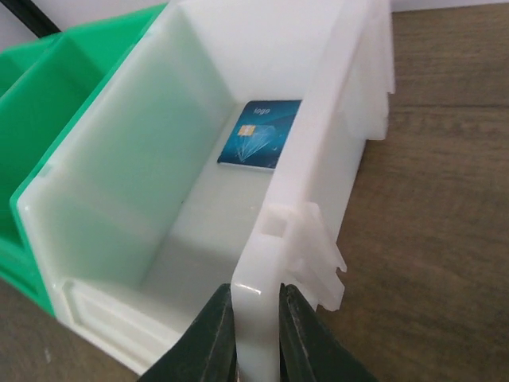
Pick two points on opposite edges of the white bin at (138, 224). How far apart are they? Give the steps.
True size ≈ 13.9 cm
Opposite edges: (41, 171), (349, 192)
Size in the image = √((349 − 41)² + (192 − 171)²) = 309 px
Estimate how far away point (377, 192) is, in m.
0.15
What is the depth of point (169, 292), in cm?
16.8
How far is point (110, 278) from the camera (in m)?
0.16
